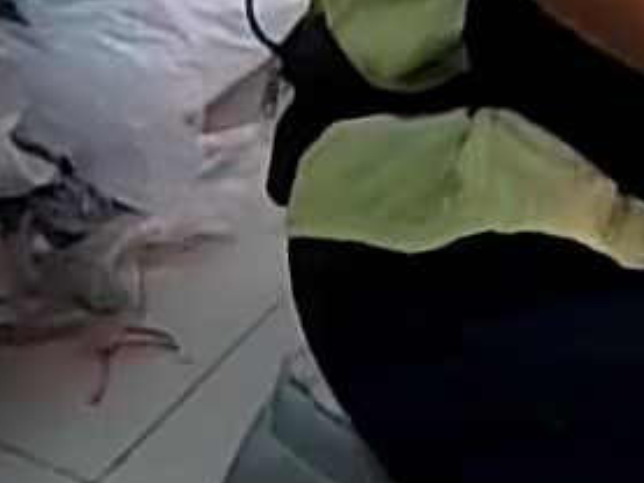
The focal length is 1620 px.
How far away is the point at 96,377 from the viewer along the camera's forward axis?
185.2 centimetres

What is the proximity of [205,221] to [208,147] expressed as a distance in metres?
0.27

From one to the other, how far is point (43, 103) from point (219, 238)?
0.916 ft

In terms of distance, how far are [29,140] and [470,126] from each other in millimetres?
1163

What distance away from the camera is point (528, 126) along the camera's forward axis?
2.743 ft

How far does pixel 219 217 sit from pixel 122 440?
36.5cm

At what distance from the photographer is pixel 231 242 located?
2.05 metres

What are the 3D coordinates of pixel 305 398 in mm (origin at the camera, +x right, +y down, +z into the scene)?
(-11, 102, 1054)

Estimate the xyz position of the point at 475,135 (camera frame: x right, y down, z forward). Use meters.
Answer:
(0.080, -0.055, 0.842)

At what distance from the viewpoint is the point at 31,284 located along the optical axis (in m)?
1.99

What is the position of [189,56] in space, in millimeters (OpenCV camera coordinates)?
(-175, -244, 2172)

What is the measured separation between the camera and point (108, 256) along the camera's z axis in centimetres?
199.6

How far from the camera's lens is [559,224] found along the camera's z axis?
0.80 meters

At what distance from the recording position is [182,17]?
2.12 m

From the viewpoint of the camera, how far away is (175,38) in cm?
215.5

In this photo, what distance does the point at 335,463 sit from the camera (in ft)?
3.38
